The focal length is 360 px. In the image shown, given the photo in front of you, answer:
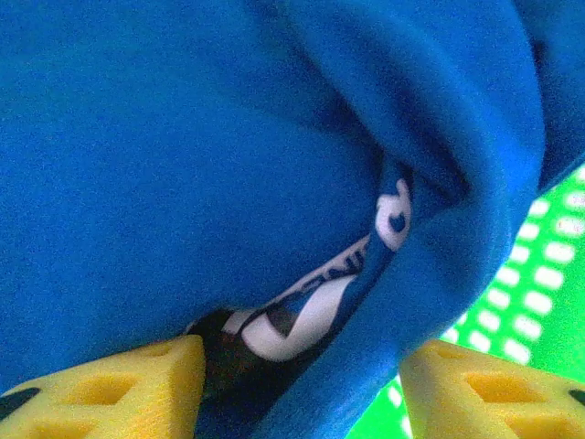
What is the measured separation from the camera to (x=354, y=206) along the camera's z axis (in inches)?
3.64

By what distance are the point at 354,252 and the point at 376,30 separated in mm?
53

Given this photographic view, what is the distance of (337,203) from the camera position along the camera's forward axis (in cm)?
9.2

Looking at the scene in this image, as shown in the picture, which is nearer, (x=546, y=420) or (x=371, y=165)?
(x=546, y=420)

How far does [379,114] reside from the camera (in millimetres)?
86

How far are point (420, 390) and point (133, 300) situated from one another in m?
0.067

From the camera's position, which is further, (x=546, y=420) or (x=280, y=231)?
(x=280, y=231)

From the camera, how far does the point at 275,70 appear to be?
0.103m

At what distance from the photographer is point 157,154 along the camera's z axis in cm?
8.4

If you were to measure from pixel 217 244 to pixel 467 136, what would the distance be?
0.194 feet

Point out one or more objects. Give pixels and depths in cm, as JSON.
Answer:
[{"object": "blue t-shirt", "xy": [183, 155], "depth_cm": 8.4}]

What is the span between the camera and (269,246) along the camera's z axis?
8.3 centimetres

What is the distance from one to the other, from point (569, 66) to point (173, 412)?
4.82 inches

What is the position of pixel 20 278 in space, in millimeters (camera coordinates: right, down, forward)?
(-65, 14, 83)

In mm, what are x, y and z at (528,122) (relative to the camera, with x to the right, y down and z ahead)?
(55, -23, 85)

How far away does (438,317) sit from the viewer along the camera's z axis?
7.4cm

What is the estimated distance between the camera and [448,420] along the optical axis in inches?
2.61
